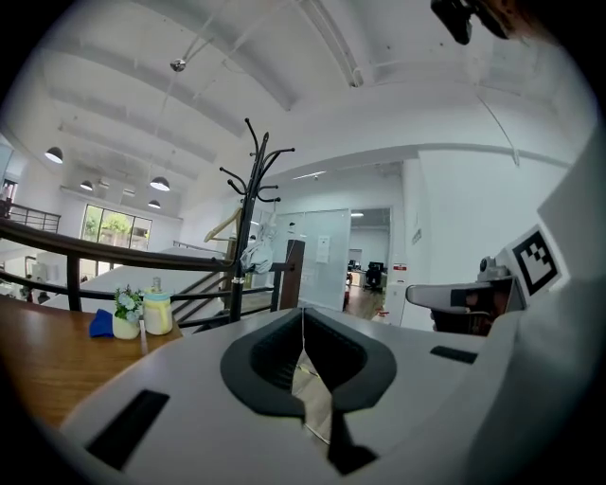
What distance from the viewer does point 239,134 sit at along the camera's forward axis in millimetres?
2691

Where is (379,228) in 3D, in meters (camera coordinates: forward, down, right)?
(3.675, -0.328, 2.133)

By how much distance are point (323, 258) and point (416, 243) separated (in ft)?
7.24

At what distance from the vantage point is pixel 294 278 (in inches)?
59.83

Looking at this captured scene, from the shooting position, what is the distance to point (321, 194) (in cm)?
355.1

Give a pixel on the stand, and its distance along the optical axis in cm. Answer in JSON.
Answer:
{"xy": [248, 209], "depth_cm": 60.2}

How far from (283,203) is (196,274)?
2.93m

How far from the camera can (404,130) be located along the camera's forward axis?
990 millimetres

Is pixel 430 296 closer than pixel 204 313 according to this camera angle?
Yes

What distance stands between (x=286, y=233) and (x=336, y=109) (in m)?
3.17

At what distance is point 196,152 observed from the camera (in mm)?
2850

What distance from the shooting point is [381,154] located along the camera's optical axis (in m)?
1.20

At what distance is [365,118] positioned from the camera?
1.24 meters

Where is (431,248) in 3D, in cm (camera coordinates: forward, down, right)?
(84.5, 6.0, 95.3)

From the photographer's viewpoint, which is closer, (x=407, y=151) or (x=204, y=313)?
(x=407, y=151)

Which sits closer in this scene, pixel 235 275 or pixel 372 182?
pixel 235 275

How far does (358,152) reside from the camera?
1.25 m

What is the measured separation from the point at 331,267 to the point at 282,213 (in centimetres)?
208.4
